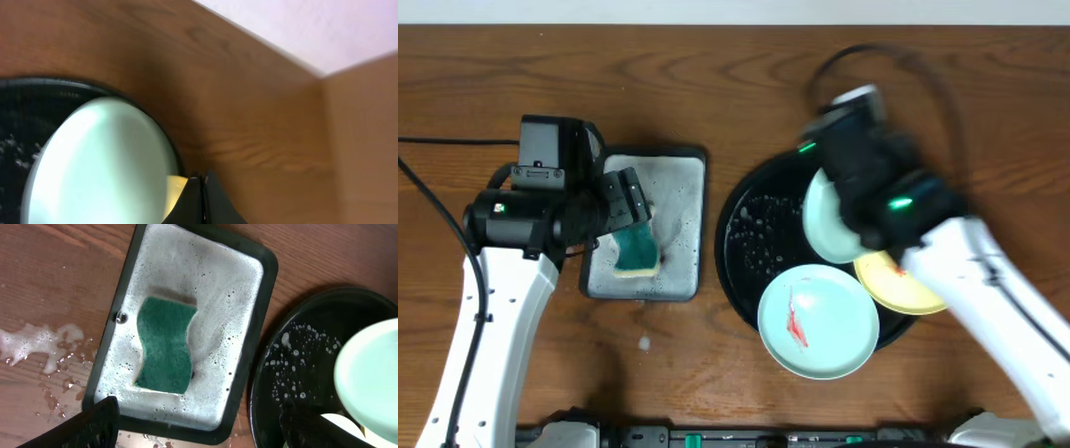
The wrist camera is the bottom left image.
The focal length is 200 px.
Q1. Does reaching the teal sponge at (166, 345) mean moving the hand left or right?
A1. left

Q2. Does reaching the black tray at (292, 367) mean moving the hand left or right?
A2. right

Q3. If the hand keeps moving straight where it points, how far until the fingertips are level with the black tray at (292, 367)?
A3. 19.7 cm

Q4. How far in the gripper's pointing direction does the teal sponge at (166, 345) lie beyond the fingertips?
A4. 15.0 cm

